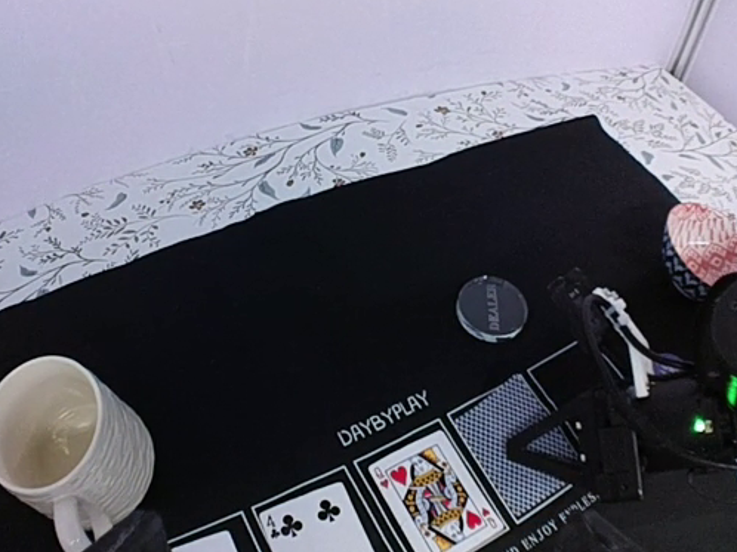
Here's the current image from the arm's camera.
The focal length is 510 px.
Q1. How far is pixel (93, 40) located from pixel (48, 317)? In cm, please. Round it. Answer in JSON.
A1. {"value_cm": 25}

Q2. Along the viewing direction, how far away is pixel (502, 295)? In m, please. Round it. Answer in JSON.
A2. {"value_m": 0.42}

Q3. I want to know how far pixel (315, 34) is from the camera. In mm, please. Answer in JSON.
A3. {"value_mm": 485}

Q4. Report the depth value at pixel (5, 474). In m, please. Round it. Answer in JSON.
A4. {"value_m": 0.23}

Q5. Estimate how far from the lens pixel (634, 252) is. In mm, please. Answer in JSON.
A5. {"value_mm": 464}

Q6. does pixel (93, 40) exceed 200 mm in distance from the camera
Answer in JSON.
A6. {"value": true}

